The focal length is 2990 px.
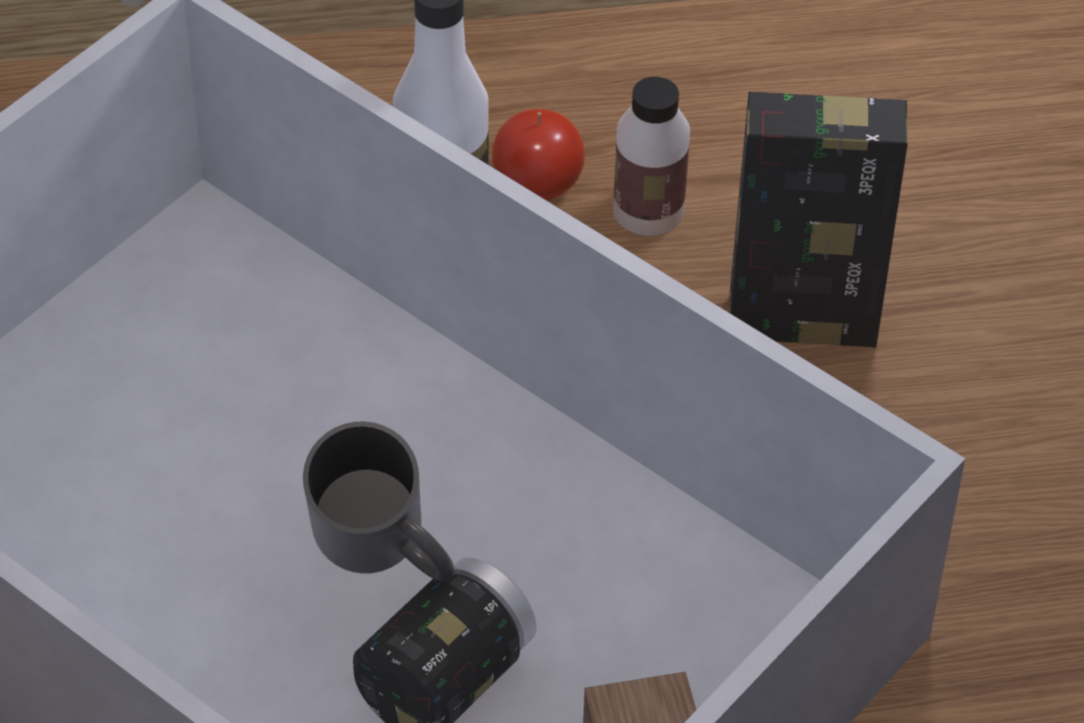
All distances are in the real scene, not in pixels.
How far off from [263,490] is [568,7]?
1.632 meters

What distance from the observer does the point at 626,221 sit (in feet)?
6.521

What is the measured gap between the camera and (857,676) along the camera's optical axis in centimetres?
170.5

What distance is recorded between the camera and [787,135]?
1.788m

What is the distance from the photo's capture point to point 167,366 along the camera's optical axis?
190.6 cm

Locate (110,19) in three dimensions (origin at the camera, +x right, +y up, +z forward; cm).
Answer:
(-48.6, 38.6, 336.6)

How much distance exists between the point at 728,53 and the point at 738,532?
0.423m

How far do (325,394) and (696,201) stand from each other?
29.7 centimetres

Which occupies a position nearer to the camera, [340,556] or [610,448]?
[340,556]

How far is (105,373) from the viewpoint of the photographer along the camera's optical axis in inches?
74.87

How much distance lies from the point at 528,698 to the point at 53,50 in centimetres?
176.0

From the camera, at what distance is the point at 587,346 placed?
1820mm

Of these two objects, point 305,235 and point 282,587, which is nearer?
point 282,587

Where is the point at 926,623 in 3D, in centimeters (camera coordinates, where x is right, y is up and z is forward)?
(22.7, -15.5, 176.4)

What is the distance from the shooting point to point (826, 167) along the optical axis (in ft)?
5.920

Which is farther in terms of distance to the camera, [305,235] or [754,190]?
[305,235]

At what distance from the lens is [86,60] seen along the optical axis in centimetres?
184.7
